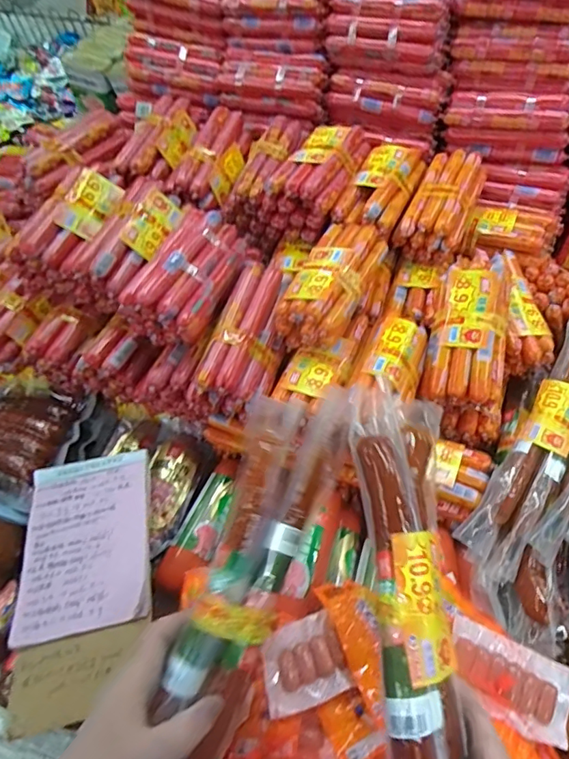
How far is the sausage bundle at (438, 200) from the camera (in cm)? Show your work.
Edge pixels: (475, 153), (417, 263)
Actual span ≈ 16.0 cm
Span in pixels = √((475 - 417)² + (263 - 153)²) = 124 px
Focal length ≈ 500 px
Distance from the camera = focal length × actual span / span in pixels = 500 × 16.0 / 124 = 64.5 cm
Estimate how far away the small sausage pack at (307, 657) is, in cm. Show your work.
Edge pixels: (263, 683), (341, 650)
Actual span ≈ 7.2 cm
Span in pixels = √((341 - 263)² + (683 - 650)²) = 85 px
Distance from the camera = focal length × actual span / span in pixels = 500 × 7.2 / 85 = 42.4 cm
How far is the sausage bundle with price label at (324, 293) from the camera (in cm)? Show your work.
Edge pixels: (364, 224), (293, 349)
Actual span ≈ 16.2 cm
Span in pixels = √((364 - 293)² + (349 - 224)²) = 144 px
Distance from the camera = focal length × actual span / span in pixels = 500 × 16.2 / 144 = 56.2 cm
